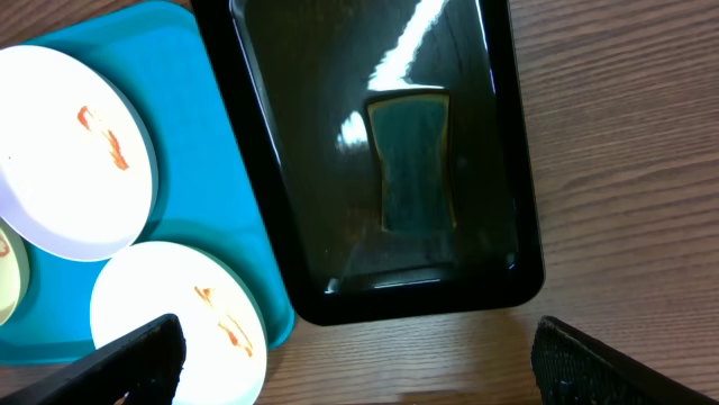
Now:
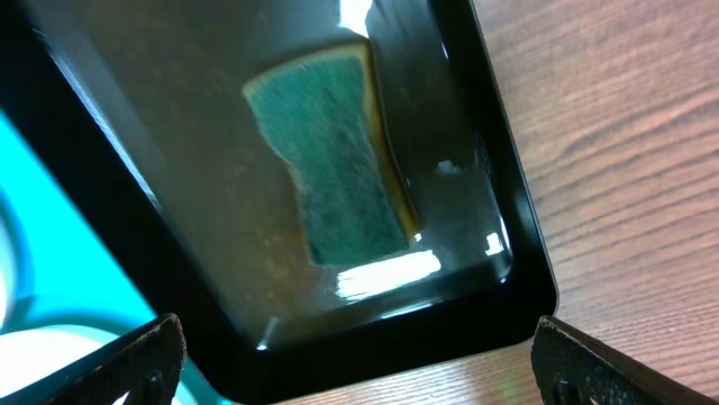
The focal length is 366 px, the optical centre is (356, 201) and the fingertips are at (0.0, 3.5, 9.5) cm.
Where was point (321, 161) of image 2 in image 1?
[407, 163]
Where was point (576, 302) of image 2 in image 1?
[559, 297]
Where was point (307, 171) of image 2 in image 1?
[395, 168]
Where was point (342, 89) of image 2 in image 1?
[432, 121]
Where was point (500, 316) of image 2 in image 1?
[503, 291]
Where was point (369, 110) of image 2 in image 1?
[443, 137]
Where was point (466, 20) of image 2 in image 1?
[513, 93]
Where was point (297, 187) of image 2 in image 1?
[385, 177]
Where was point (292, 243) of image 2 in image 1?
[367, 217]
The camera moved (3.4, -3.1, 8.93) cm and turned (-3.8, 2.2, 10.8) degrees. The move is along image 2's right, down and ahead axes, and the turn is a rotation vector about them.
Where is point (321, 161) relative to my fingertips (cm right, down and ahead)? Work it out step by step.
Same point in image 1: (407, 163)
Lens distortion: small
With the camera's turn undone = (407, 163) rotated by (3.8, -2.2, -10.8) degrees = (383, 131)
Parallax in x = 383 - 321 = 62 px
Pixels from centre = 383 - 356 = 27 px
Depth = (focal length · move right - pixels from centre · move ahead) / parallax = (366 · 3.4 - 27 · 8.93) / 62 = (1244.4 - 241.11) / 62 = 1003.29 / 62 = 16.2 cm
Right of the camera = (x - centre x) · depth / focal length = (321 - 356) · 16.2 / 366 = -1.5 cm
Down from the camera = (y - centre y) · depth / focal length = (161 - 201) · 16.2 / 366 = -1.8 cm
From the fingertips = (right, down, depth) - fingertips = (-1.5, -1.8, 16.2) - (0.0, 3.5, 9.5) = (-1.5, -5.3, 6.7) cm
Would the fingertips close on that exact spot? no
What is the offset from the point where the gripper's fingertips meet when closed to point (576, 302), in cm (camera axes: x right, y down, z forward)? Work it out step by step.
Same point in image 1: (559, 297)
Lens distortion: small
With the camera's turn undone = (559, 297) rotated by (3.8, -2.2, -10.8) degrees = (550, 233)
Parallax in y = 233 - 302 = -69 px
Pixels from centre = 233 - 201 = 32 px
Depth = (focal length · move down - pixels from centre · move ahead) / parallax = (366 · (-3.1) - 32 · 8.93) / (-69) = (-1134.6 - 285.76) / (-69) = -1420.36 / (-69) = 20.6 cm
Right of the camera ≈ 12.6 cm
Down from the camera ≈ 5.7 cm
From the fingertips = (right, down, depth) - fingertips = (12.6, 5.7, 20.6) - (0.0, 3.5, 9.5) = (12.6, 2.2, 11.1) cm
Would the fingertips close on that exact spot? no
